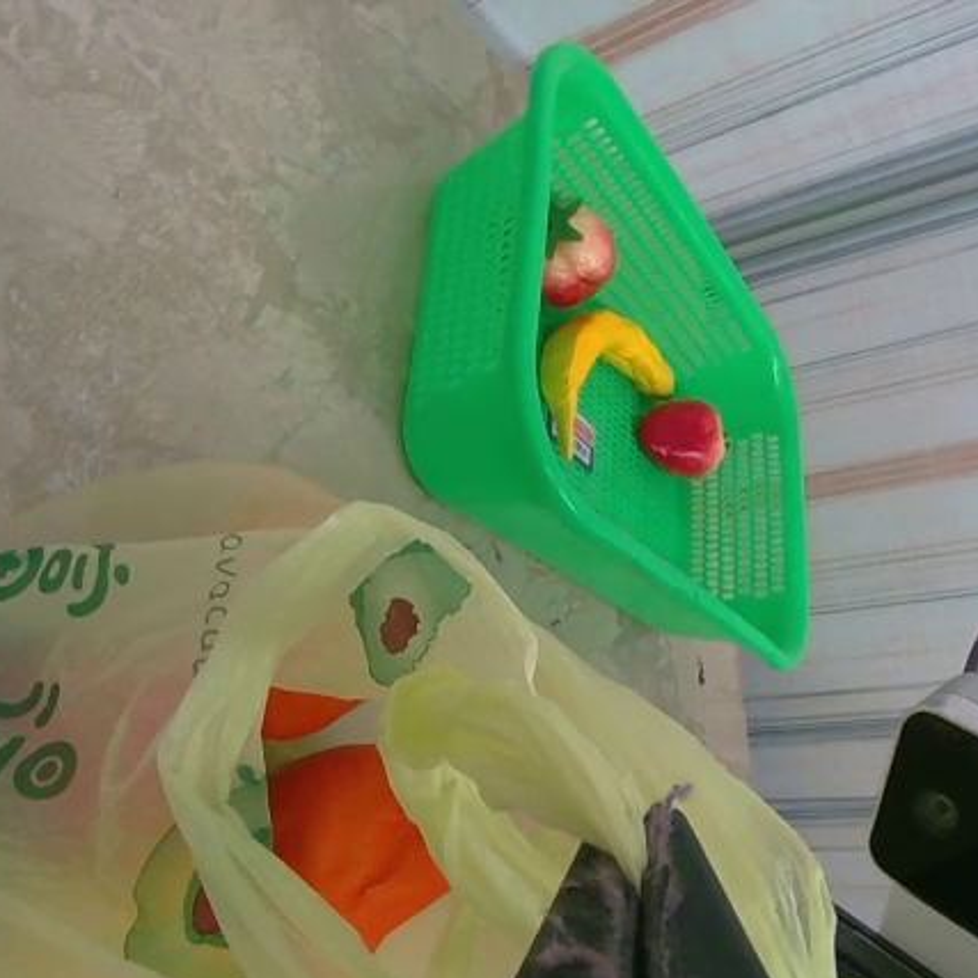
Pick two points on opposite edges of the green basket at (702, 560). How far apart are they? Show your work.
Real span ≈ 30.9 cm
Edge pixels: (452, 173), (747, 645)
Apparent span = √((747 - 452)² + (645 - 173)²) = 557 px
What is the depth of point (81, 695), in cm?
22.7
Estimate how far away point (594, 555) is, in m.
0.455
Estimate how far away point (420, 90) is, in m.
0.487
